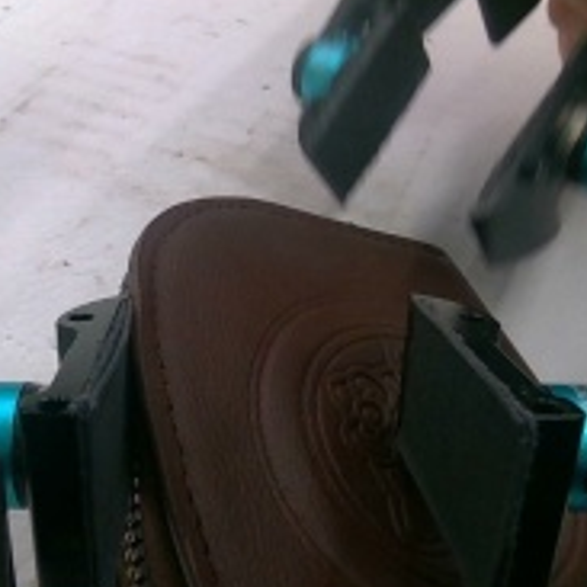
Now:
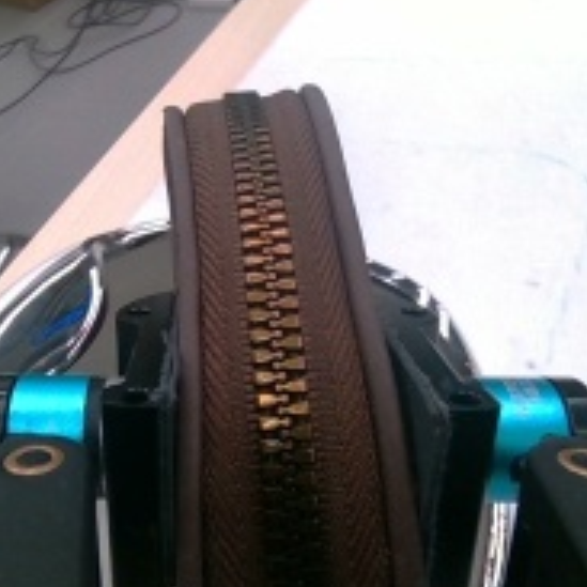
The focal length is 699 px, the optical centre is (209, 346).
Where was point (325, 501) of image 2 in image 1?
moved
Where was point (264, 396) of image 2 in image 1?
moved
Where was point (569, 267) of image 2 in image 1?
out of view
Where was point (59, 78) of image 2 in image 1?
out of view
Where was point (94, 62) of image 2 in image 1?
out of view
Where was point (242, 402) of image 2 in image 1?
moved
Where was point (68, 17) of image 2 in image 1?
out of view
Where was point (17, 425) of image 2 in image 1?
on the gripper
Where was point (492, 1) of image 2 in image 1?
out of view
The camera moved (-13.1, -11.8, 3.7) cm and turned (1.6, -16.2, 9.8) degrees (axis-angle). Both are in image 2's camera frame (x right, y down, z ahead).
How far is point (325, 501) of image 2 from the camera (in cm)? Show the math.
Same point in image 1: it moved, so can't triangulate
Depth ≈ 8.7 cm
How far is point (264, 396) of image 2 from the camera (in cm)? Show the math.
Same point in image 1: it moved, so can't triangulate
Depth ≈ 9.1 cm
